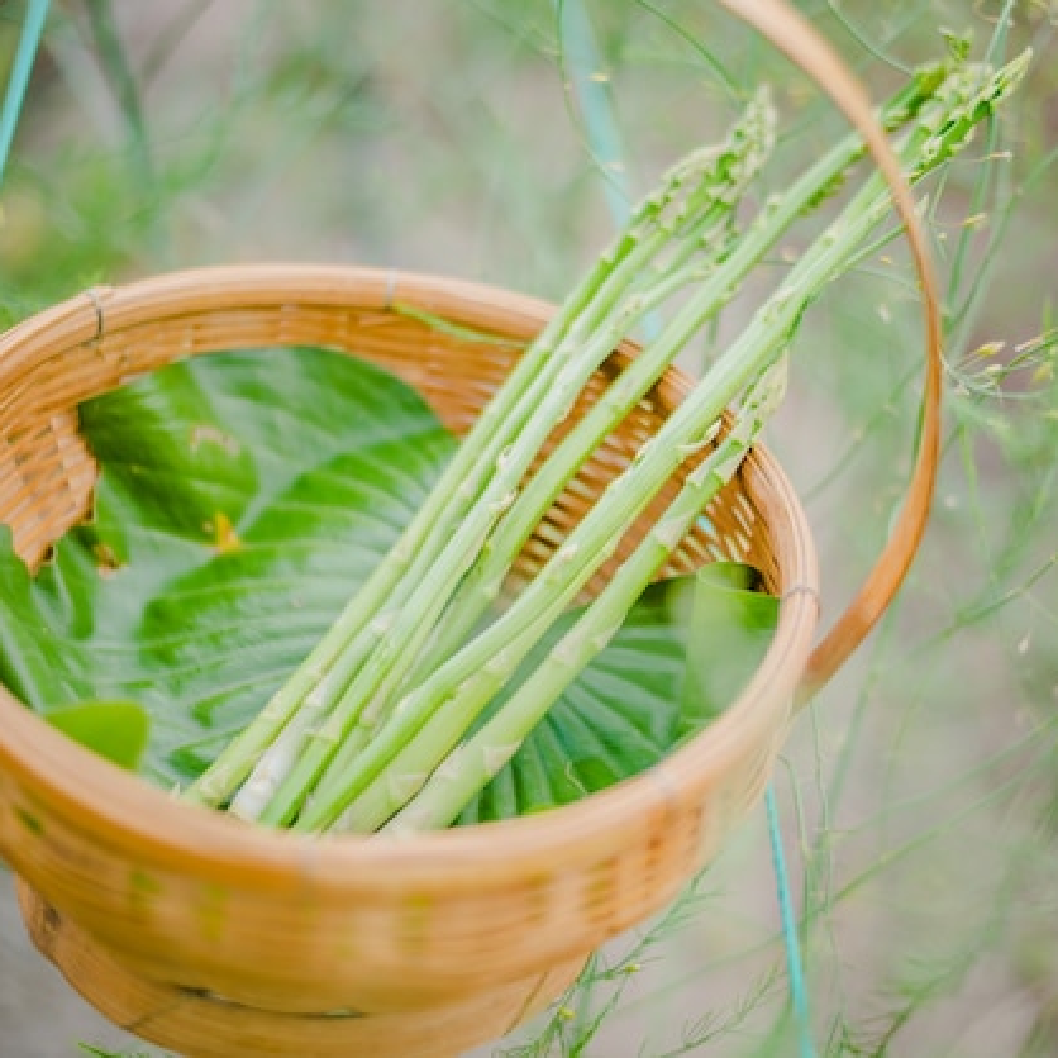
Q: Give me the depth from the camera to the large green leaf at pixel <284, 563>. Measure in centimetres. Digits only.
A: 57.9
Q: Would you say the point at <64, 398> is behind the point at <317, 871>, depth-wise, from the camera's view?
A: yes
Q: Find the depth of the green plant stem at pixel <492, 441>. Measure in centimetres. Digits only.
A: 55.2
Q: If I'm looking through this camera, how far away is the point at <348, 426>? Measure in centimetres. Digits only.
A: 60.3
